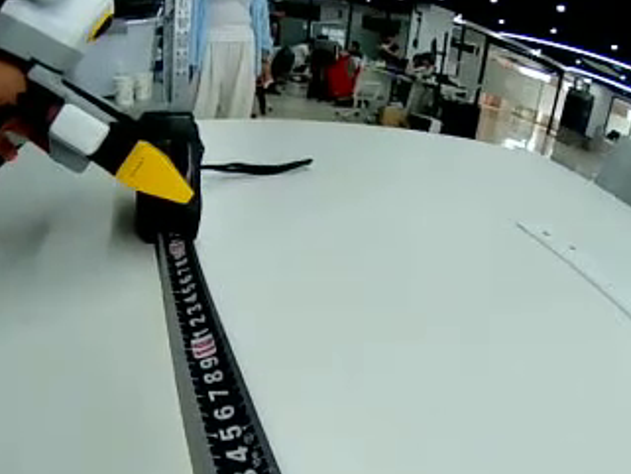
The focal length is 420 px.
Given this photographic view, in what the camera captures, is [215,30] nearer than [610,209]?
No

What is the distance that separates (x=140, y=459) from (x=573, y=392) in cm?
23.1

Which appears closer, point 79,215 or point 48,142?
point 48,142

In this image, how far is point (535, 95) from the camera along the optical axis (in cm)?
521.2

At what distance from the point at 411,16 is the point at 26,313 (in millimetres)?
6464

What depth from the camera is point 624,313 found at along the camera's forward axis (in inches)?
11.79

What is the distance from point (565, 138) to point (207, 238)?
6147mm

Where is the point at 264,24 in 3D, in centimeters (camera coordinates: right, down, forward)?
(-23.2, -111.5, 194.5)

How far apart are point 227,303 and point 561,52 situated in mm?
6927

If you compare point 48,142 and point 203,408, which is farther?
point 48,142

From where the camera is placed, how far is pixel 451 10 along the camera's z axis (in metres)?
5.441

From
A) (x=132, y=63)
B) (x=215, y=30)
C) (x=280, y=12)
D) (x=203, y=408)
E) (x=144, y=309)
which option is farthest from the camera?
(x=280, y=12)

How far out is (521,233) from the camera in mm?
413

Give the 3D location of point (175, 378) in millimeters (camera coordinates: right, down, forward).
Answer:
(-63, 62, 171)

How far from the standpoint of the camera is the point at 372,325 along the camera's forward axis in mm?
228

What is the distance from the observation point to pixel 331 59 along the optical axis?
201.01 inches

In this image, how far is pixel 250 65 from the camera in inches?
75.51

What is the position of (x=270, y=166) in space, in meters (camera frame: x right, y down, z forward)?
(-0.047, -0.077, 0.441)

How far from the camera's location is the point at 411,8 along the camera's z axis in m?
5.547

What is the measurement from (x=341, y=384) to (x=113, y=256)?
0.177 m

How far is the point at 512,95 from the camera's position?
5.243 m

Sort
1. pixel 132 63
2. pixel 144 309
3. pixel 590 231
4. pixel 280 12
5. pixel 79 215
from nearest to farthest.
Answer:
pixel 144 309 → pixel 79 215 → pixel 590 231 → pixel 132 63 → pixel 280 12

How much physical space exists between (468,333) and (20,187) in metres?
0.448
